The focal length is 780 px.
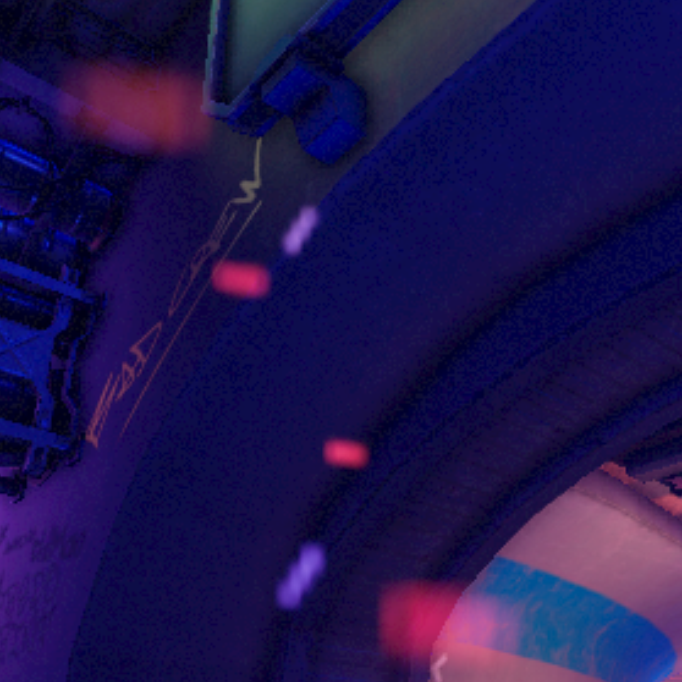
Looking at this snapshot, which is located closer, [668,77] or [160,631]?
[668,77]

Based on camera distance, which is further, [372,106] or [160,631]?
[160,631]

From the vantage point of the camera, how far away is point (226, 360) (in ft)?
26.3

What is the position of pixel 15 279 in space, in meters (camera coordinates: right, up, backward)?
(-4.29, 0.78, -10.10)

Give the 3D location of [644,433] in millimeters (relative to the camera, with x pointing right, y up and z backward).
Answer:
(3587, -1133, -9491)

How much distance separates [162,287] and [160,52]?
522 cm

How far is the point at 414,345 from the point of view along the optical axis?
8711mm

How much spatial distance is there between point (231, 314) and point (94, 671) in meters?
4.11

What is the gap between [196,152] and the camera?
993 cm

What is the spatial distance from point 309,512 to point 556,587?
556cm

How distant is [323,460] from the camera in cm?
928

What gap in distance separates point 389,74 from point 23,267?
580cm

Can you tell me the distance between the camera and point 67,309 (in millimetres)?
10403

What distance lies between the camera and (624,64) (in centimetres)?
619

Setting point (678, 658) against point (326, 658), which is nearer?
point (326, 658)

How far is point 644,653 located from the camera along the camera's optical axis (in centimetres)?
1732

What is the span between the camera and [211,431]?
8419 mm

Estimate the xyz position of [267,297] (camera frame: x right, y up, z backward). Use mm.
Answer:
(-741, 415, -7697)

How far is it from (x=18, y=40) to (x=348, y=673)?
929cm

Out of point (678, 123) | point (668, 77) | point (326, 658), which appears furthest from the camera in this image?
point (326, 658)

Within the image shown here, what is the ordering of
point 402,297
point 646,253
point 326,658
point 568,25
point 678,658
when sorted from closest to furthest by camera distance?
1. point 568,25
2. point 646,253
3. point 402,297
4. point 326,658
5. point 678,658

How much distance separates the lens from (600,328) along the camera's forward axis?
7.73 metres

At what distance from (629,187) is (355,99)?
103 inches
